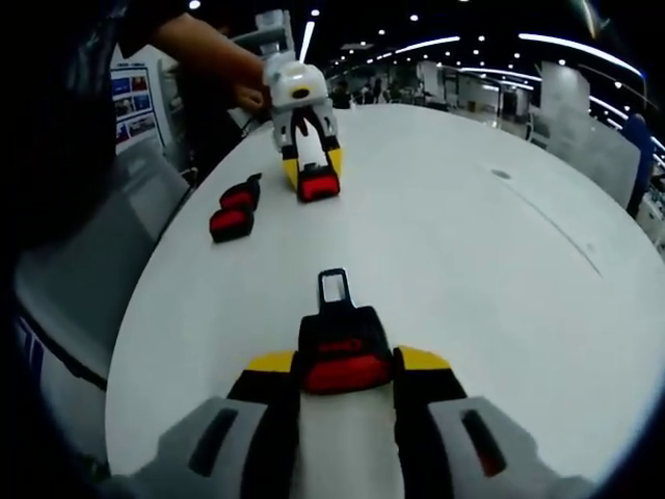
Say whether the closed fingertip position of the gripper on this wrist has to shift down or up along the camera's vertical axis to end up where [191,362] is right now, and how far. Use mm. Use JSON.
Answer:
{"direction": "down", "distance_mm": 22}

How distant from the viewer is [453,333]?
127mm

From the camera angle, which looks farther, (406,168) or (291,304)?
(406,168)

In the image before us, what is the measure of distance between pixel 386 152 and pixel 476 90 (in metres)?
6.346

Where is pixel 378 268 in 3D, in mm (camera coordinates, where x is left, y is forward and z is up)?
(-31, 179, -11)

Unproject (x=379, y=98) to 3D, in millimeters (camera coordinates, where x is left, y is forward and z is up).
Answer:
(-1057, 4771, 4240)

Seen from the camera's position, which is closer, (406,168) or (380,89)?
(406,168)

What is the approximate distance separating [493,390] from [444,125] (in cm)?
88.1

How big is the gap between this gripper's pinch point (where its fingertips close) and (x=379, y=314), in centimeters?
3.8

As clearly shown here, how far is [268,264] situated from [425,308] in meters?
0.142

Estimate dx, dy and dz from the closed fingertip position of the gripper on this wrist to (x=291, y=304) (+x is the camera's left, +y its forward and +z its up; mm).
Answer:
(42, 37, 24)

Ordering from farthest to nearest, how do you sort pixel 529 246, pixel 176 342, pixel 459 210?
pixel 459 210
pixel 529 246
pixel 176 342

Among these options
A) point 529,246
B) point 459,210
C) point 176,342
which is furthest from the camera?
point 459,210

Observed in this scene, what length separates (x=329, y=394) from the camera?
0.359 ft

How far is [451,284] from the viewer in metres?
0.157

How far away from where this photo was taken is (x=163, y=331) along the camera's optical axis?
146mm

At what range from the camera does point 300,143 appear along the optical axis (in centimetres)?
55.1

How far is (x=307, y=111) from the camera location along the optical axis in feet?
0.923

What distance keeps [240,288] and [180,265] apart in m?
0.113

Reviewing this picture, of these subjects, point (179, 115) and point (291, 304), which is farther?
point (179, 115)

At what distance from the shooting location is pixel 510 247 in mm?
176

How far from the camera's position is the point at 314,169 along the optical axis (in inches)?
11.09

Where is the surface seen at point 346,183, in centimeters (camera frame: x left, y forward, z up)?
(-0.8, 30.8, 10.4)

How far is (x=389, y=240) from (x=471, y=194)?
16.0 cm

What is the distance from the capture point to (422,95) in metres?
4.494

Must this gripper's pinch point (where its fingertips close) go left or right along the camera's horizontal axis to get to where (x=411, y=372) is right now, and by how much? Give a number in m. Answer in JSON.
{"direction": "right", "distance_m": 0.025}

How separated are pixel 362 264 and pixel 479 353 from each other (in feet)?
0.386
